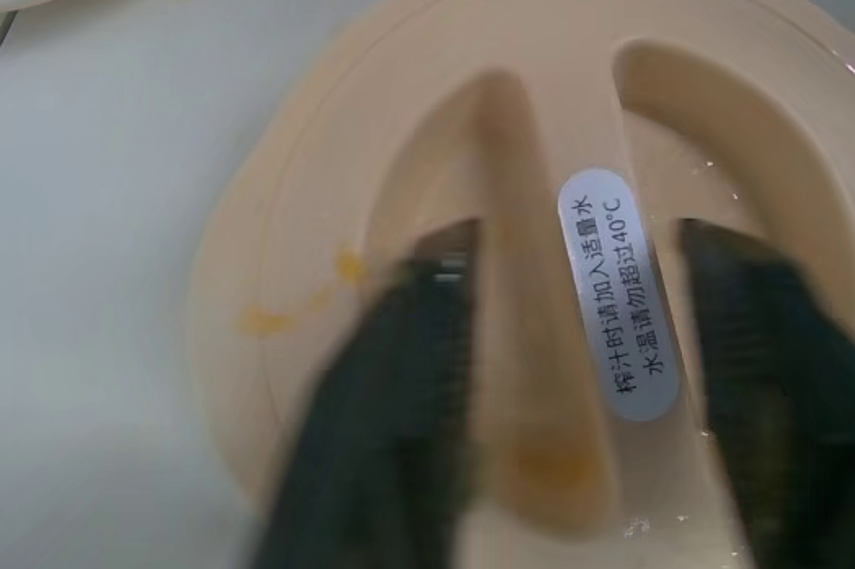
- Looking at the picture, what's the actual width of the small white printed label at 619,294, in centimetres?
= 1.2
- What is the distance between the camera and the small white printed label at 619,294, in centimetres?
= 9.6
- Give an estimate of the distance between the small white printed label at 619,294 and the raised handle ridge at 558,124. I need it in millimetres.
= 30
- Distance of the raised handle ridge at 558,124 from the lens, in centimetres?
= 10.7
